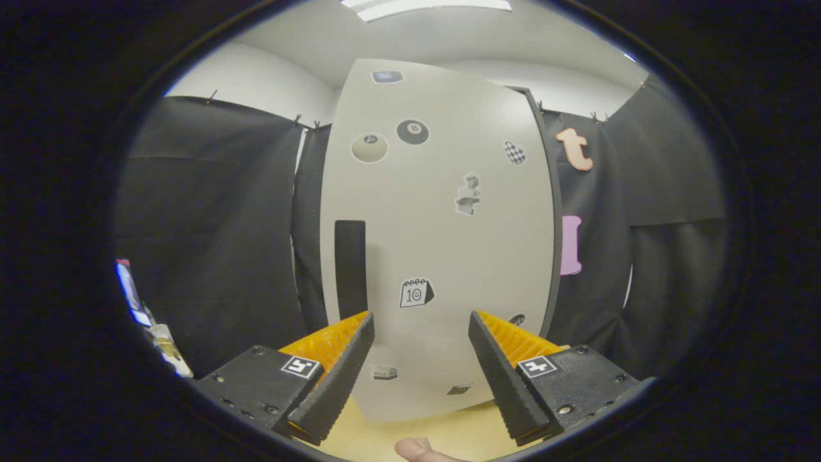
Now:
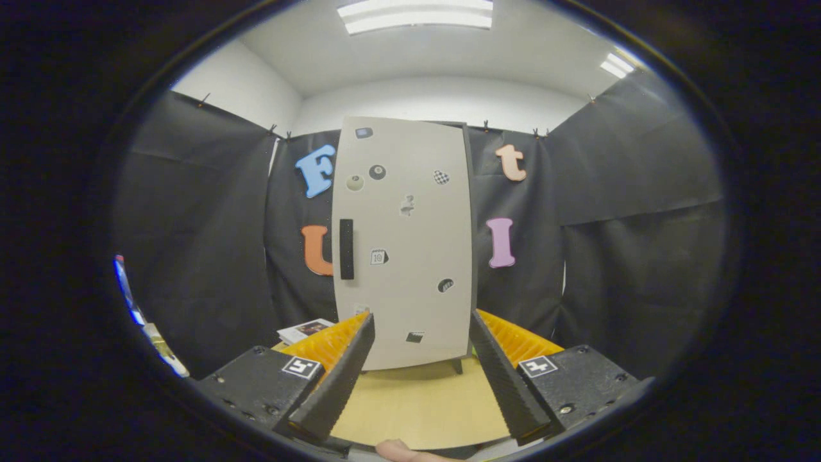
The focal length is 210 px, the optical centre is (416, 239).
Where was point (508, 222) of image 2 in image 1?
[576, 220]
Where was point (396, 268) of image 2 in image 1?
[437, 304]
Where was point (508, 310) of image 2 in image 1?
[565, 323]
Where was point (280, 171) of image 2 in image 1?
[309, 164]
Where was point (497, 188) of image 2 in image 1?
[562, 179]
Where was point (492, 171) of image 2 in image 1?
[555, 157]
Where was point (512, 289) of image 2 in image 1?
[575, 299]
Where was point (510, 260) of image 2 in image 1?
[577, 267]
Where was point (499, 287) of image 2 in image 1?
[561, 300]
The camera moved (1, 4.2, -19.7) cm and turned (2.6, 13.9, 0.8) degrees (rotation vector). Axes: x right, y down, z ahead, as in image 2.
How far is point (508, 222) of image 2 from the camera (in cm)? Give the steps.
Match in image 1: (576, 220)
Lens distortion: too large to triangulate
Depth: about 112.5 cm
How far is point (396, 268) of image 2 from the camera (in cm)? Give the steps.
Match in image 1: (437, 304)
Lens distortion: too large to triangulate
Depth: about 47.6 cm
